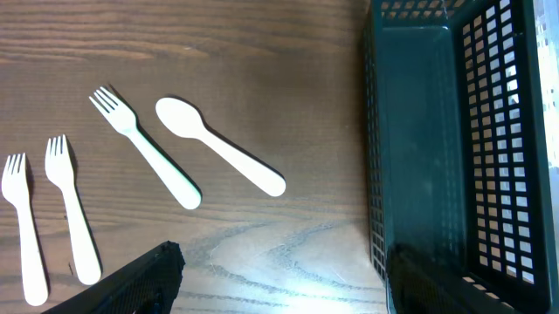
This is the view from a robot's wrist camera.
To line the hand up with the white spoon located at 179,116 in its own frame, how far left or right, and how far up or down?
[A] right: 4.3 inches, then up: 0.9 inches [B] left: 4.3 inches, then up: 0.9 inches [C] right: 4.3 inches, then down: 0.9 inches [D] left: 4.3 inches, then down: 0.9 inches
[D]

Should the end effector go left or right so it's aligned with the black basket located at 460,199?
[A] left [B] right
[B]

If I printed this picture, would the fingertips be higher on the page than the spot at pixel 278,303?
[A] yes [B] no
[A]

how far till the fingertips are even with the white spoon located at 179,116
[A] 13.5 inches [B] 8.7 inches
[B]

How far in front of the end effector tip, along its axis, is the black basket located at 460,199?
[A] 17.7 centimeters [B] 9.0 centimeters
[A]

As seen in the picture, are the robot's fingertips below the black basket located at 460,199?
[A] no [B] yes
[B]

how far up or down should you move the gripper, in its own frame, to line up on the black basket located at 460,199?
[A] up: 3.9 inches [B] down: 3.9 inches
[B]

